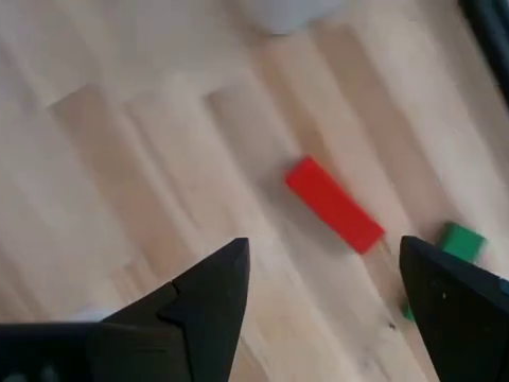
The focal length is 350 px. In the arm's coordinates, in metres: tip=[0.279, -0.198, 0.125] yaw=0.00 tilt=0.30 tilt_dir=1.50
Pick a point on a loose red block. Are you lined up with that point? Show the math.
Loose red block: pixel (333, 205)
Spot straight below the gripper: (308, 209)
Error right in the image: about 0.017 m
Error up in the image: about 0.002 m
Image right, in the arm's axes = (cos(yaw), sin(yaw)) = (cos(0.00), sin(0.00)) = (1.000, 0.000)
Image up, in the arm's axes = (-sin(yaw), cos(yaw)) = (0.000, 1.000)
Move = error right * image right + error up * image up = 0.017 * (1.000, 0.000) + 0.002 * (0.000, 1.000) = (0.017, 0.002) m
Goal = tip + move = (0.279, -0.198) + (0.017, 0.002) = (0.296, -0.196) m
Distance to move = sqrt(0.017^2 + 0.002^2) = 0.017 m
Lined up (within 0.02 m)? 0.017 < 0.02, so yes
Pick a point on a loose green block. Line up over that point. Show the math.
Loose green block: pixel (461, 241)
Spot straight below the gripper: (308, 209)
Error right in the image: about 0.112 m
Error up in the image: about -0.025 m
Image right, in the arm's axes = (cos(yaw), sin(yaw)) = (cos(0.00), sin(0.00)) = (1.000, 0.000)
Image up, in the arm's axes = (-sin(yaw), cos(yaw)) = (0.000, 1.000)
Move = error right * image right + error up * image up = 0.112 * (1.000, 0.000) + (-0.025) * (0.000, 1.000) = (0.112, -0.025) m
Goal = tip + move = (0.279, -0.198) + (0.112, -0.025) = (0.391, -0.223) m
Distance to move = sqrt(0.112^2 + (-0.025)^2) = 0.115 m
Already lined up (within 0.02 m)? 0.115 >= 0.02, so no
